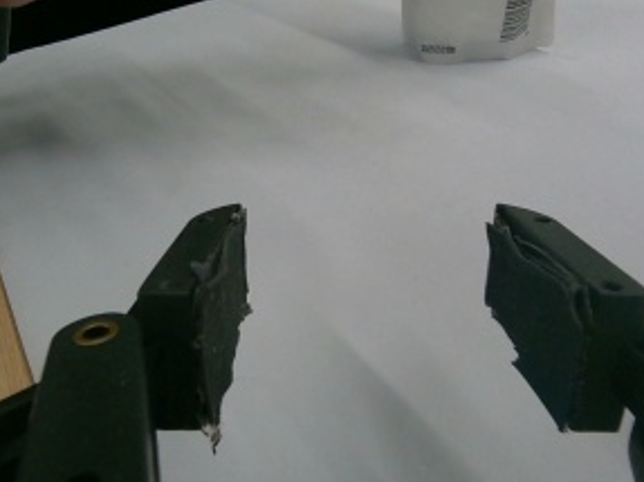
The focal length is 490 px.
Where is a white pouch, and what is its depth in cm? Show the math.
Pixel: (476, 12)
Edge pixels: (402, 3), (553, 3)
Span in pixels = 553 − 402 = 151 px
True span ≈ 8.8 cm
Distance = focal length × true span ÷ span in pixels = 490 × 8.8 ÷ 151 = 28.6 cm
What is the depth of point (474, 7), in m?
0.269
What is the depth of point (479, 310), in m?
0.168
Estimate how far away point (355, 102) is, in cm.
26.8
